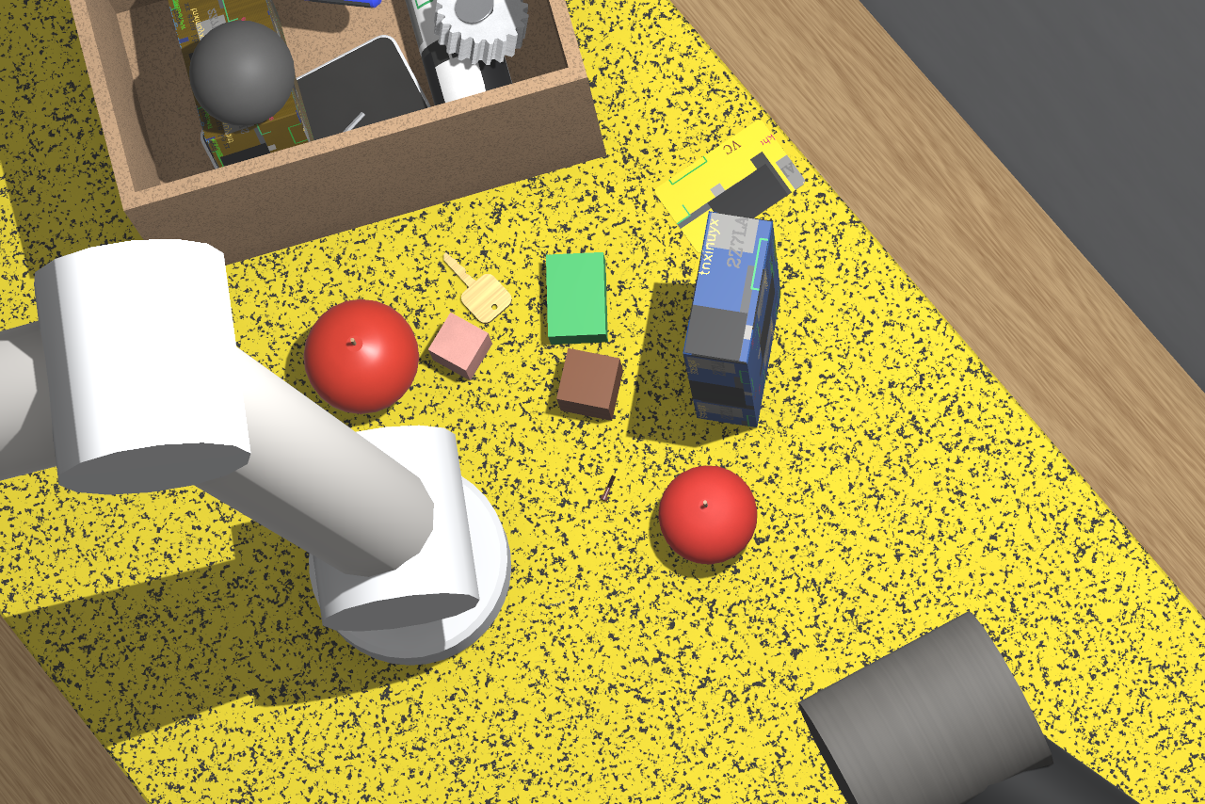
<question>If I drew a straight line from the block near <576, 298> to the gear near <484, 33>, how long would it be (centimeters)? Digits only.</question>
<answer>18</answer>
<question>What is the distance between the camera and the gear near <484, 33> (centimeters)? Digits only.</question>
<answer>261</answer>
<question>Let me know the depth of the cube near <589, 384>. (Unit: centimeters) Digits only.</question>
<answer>260</answer>
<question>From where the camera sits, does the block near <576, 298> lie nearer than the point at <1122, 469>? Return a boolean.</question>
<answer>True</answer>
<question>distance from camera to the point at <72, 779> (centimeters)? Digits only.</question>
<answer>343</answer>
